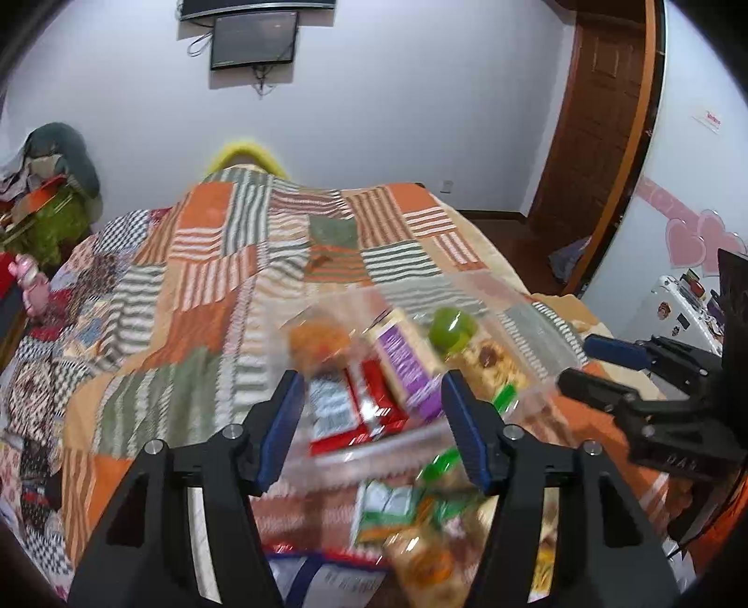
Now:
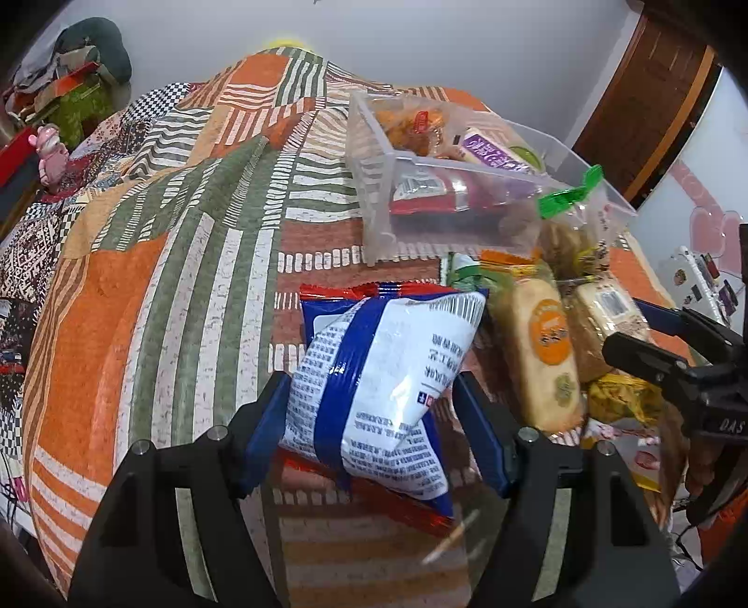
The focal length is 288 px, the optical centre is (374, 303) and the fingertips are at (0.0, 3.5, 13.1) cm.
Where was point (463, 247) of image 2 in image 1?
[380, 469]
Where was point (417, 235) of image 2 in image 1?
[338, 463]
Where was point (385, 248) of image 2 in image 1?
[313, 480]
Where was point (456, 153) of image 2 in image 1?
[373, 358]
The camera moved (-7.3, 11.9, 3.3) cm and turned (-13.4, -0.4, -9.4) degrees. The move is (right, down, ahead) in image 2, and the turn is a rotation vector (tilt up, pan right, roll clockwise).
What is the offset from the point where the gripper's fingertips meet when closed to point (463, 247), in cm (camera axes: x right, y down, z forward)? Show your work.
In image 1: (380, 469)
Lens distortion: too large to triangulate
Estimated depth ≈ 18.5 cm
Right of the camera ≈ 6.0 cm
Down from the camera ≈ -3.8 cm
From the fingertips = (right, down, depth) - fingertips = (6.0, -3.8, 18.5) - (0.0, 3.5, 13.1) = (6.0, -7.3, 5.4) cm
Between the fingers? no
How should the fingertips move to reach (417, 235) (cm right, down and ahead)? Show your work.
In image 1: (338, 463)
Lens distortion: too large to triangulate
Estimated depth ≈ 16.8 cm
Right of the camera = (x - centre x) × depth / focal length = (417 - 374) × 16.8 / 288 = 2.5 cm
Down from the camera = (y - centre y) × depth / focal length = (235 - 303) × 16.8 / 288 = -4.0 cm
From the fingertips = (right, down, depth) - fingertips = (2.5, -4.0, 16.8) - (0.0, 3.5, 13.1) = (2.5, -7.5, 3.7) cm
Between the fingers? no
